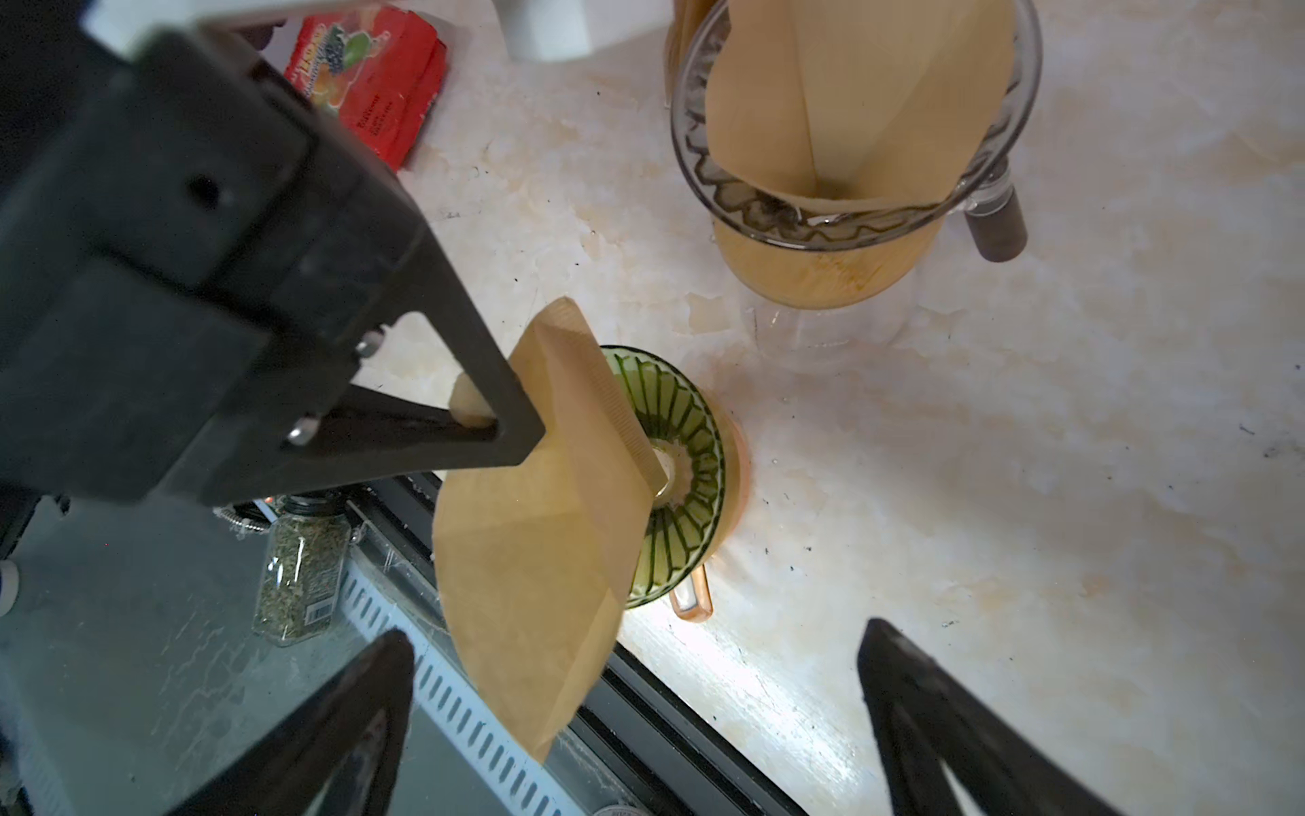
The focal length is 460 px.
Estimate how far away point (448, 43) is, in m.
0.463
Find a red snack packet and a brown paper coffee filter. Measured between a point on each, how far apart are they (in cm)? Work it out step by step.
Red snack packet: at (369, 66), depth: about 41.8 cm
Brown paper coffee filter: at (573, 485), depth: about 14.1 cm
Gap in the image plane: about 37.6 cm
Depth gap = 41.8 - 14.1 = 27.7 cm
Total distance = sqrt(gap in the image plane^2 + depth gap^2) = sqrt(37.6^2 + 27.7^2) = 46.7 cm
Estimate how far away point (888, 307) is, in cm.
29.9
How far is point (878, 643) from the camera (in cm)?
8.9
